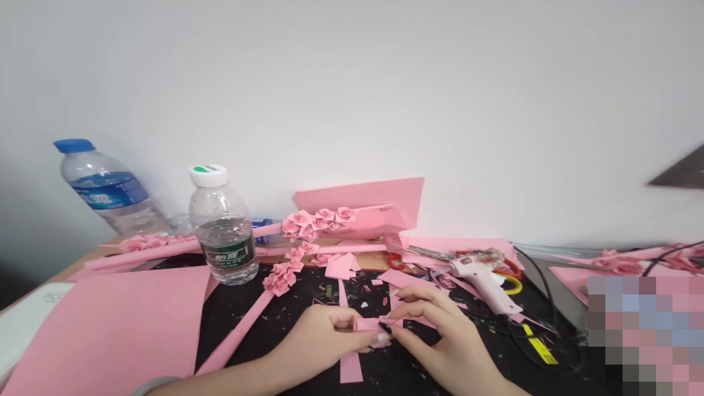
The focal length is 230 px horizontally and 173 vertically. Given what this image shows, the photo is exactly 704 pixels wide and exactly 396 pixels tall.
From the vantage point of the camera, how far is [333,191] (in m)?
0.365

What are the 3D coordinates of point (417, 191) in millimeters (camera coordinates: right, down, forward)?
(106, -11, 387)

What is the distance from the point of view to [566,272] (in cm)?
40.6

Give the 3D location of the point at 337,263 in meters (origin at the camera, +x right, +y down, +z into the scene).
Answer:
(-0.024, 0.145, 0.357)

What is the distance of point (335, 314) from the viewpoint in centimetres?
22.3

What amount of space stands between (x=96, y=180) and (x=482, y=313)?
22.40 inches

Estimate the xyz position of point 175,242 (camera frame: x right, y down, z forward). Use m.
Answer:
(-0.272, 0.092, 0.316)

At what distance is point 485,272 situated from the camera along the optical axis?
0.348 metres

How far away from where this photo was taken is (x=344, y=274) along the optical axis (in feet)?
1.122

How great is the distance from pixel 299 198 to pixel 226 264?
0.170 meters

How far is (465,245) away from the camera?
1.456 feet

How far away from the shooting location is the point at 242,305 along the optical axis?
0.271 metres

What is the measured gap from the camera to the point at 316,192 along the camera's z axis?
36.6 centimetres

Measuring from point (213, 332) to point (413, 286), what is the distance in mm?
244

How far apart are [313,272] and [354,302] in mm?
87

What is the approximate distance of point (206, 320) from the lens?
0.246 m

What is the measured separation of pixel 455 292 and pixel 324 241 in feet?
0.816

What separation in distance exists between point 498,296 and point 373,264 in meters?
0.181
